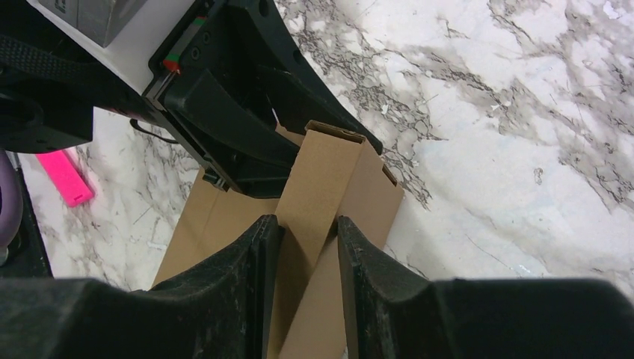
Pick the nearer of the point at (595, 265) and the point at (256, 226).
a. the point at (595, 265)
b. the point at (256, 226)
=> b. the point at (256, 226)
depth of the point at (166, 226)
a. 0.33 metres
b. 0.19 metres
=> a. 0.33 metres
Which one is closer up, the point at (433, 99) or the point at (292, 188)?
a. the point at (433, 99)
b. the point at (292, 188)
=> b. the point at (292, 188)
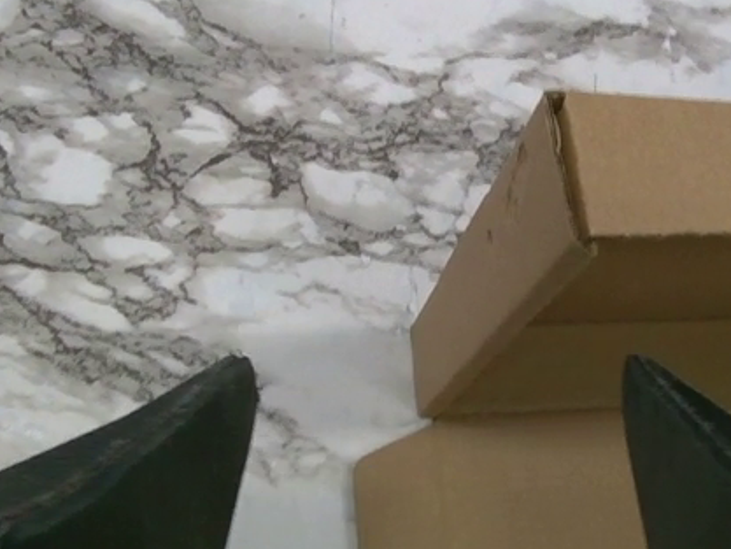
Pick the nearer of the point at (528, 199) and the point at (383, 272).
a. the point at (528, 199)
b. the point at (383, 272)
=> a. the point at (528, 199)
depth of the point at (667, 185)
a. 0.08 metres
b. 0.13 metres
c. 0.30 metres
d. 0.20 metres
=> b. 0.13 metres
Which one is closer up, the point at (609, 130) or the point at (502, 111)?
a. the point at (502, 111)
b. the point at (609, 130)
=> b. the point at (609, 130)
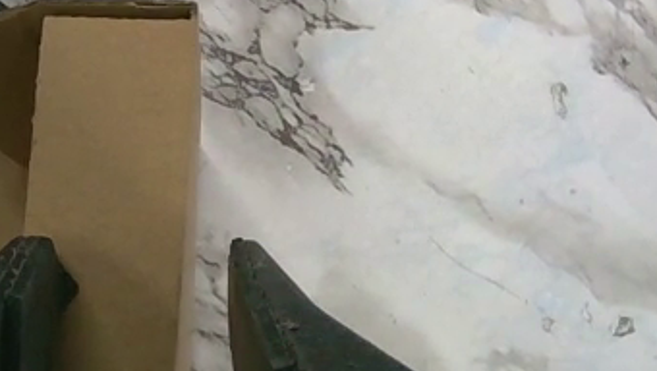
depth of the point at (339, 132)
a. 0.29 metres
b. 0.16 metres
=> a. 0.29 metres
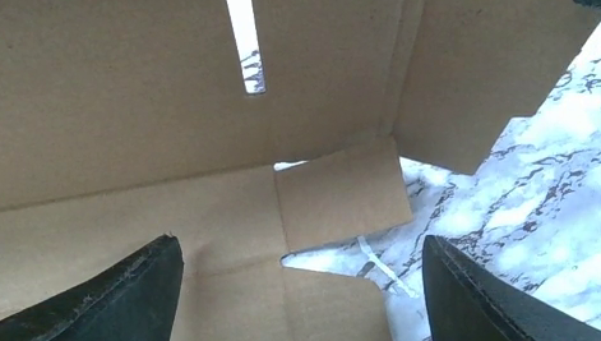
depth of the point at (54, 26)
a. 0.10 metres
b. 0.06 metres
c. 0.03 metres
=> a. 0.10 metres
